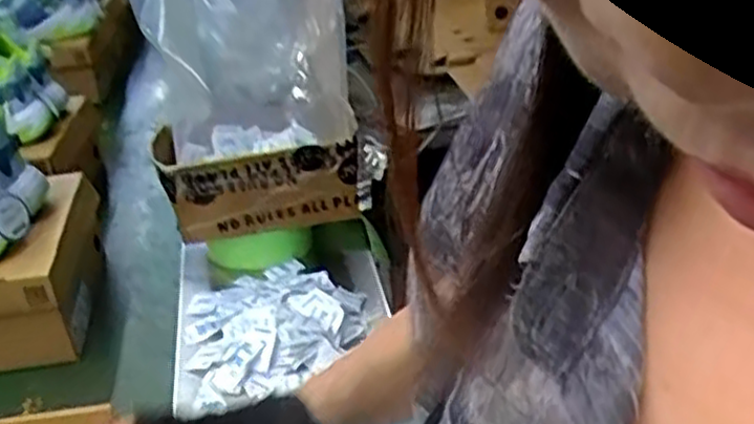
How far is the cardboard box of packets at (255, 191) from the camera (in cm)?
95.7
